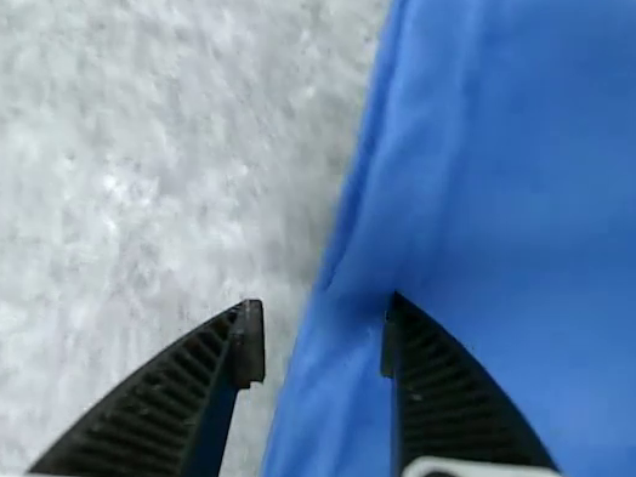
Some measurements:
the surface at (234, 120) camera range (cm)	12
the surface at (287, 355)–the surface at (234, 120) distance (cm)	6
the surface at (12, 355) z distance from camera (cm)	14
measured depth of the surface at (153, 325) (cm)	14
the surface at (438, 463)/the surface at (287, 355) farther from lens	surface at (287, 355)
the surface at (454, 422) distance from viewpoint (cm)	9
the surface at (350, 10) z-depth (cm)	12
